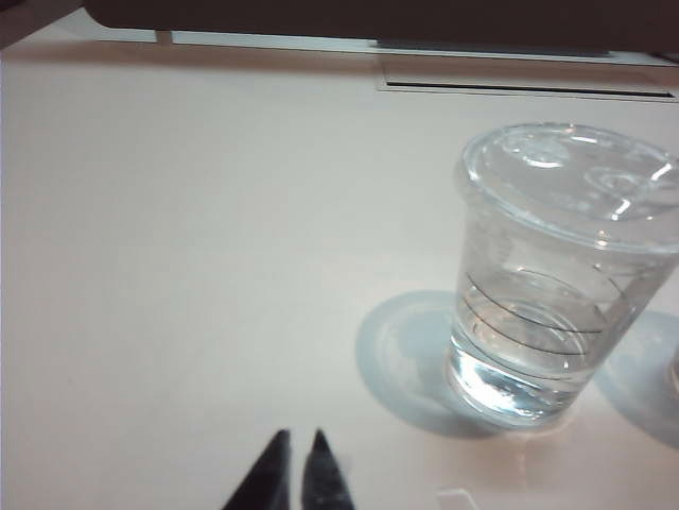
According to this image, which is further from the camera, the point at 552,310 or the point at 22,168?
the point at 22,168

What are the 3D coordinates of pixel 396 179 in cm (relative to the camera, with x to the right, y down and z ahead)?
(4.3, -6.9, 43.0)

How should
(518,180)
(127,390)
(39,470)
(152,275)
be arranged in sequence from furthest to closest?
1. (152,275)
2. (127,390)
3. (39,470)
4. (518,180)

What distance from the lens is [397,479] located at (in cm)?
21.5

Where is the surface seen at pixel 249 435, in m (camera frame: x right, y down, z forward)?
(-0.047, 0.084, 0.228)

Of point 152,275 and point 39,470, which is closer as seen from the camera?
point 39,470

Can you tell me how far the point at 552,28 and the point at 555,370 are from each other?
662 millimetres

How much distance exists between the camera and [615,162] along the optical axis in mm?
192

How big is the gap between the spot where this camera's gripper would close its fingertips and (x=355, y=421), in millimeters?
149

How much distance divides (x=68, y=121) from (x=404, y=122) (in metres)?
0.347

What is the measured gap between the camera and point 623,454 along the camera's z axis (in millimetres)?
229

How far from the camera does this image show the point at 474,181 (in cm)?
17.8

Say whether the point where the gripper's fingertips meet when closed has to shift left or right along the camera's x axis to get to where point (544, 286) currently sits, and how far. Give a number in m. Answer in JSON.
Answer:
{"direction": "right", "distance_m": 0.081}

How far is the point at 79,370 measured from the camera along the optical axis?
0.253m

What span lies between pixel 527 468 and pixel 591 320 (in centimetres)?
8.2

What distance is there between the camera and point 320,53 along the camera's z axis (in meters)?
0.710

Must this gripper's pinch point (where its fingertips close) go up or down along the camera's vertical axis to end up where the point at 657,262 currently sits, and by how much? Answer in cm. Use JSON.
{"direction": "up", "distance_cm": 3.6}

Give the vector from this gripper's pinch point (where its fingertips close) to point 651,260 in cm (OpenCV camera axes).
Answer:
(10.8, -3.6, 6.3)

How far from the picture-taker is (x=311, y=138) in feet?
1.595

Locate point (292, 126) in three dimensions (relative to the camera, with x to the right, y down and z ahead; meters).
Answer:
(-0.059, -0.136, 0.508)

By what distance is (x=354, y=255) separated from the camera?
340 mm

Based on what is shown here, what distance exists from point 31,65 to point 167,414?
591 millimetres

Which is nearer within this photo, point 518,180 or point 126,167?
point 518,180

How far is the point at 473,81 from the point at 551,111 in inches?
4.70

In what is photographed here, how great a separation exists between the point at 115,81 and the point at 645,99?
665mm

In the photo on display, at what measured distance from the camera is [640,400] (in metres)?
0.254

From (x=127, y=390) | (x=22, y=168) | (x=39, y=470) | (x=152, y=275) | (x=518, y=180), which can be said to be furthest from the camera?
(x=22, y=168)
